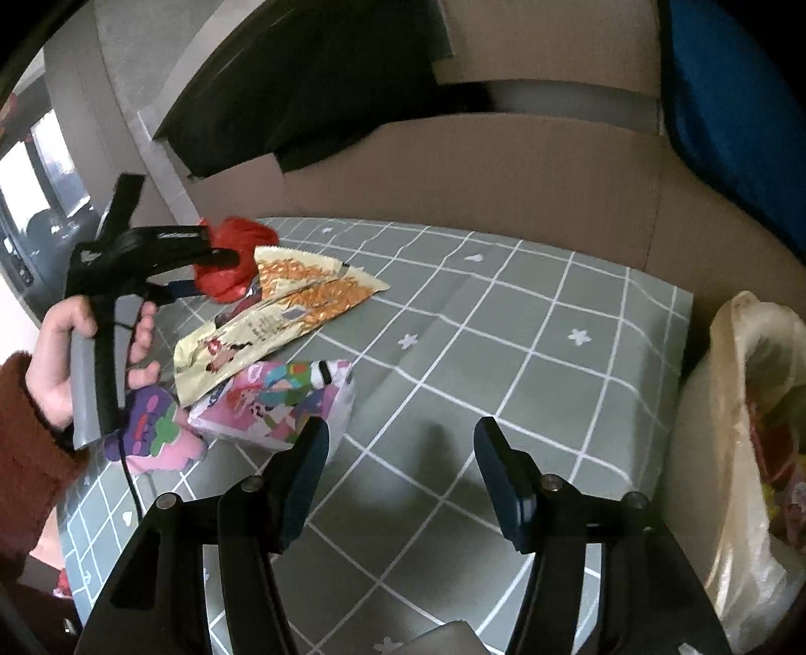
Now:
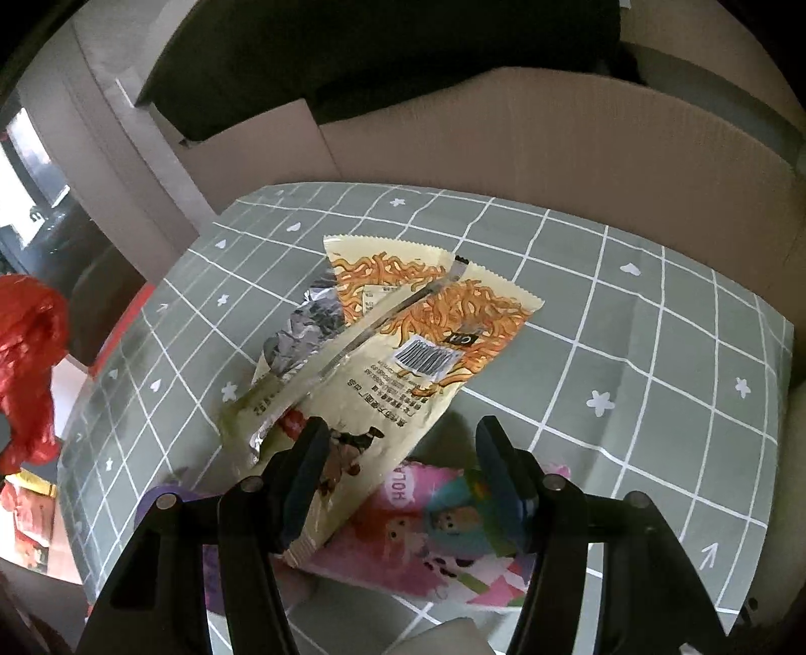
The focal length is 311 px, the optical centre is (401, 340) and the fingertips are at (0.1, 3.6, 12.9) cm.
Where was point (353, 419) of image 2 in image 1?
[242, 338]
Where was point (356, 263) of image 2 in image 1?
[272, 263]
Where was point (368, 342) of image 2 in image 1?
[268, 306]
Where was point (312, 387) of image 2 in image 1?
[230, 328]
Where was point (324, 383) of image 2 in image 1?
[237, 325]
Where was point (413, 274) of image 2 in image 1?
[313, 274]
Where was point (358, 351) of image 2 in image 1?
[261, 311]
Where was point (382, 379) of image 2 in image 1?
[266, 322]
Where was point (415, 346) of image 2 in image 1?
[294, 310]
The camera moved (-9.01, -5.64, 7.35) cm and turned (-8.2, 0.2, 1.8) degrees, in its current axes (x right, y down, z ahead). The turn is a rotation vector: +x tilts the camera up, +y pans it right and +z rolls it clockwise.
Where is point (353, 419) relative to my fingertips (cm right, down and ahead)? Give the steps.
Match in image 1: (242, 338)
Lens distortion: small
With the camera's turn undone = (242, 338) rotated by (8.2, -0.2, -1.8) degrees = (238, 298)
Disparity in y = 298 - 419 = -121 px
Pixels from centre = 298 - 340 = -42 px
Depth = (focal length × move down - pixels from centre × move ahead) / disparity = (311 × (-5.64) - (-42) × 7.35) / (-121) = (-1754.04 - (-308.7)) / (-121) = -1445.34 / (-121) = 11.9 cm
Right of the camera = (x - centre x) × depth / focal length = (353 - 401) × 11.9 / 311 = -1.8 cm
Down from the camera = (y - centre y) × depth / focal length = (419 - 340) × 11.9 / 311 = 3.0 cm
Offset = (right, down, depth) - fingertips = (-1.8, 3.0, 11.9) - (0.1, 3.6, 12.9) = (-1.9, -0.6, -1.0) cm
Would the fingertips close on that exact spot? yes
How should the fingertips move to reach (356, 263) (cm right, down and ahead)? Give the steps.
Match in image 1: (272, 263)
Lens distortion: too large to triangulate
Depth by eye ≈ 15.9 cm
Right of the camera ≈ -2.4 cm
Down from the camera ≈ -4.1 cm
Offset = (right, down, depth) - fingertips = (-2.4, -4.1, 15.9) - (0.1, 3.6, 12.9) = (-2.5, -7.7, 3.0) cm
Would the fingertips close on that exact spot? no
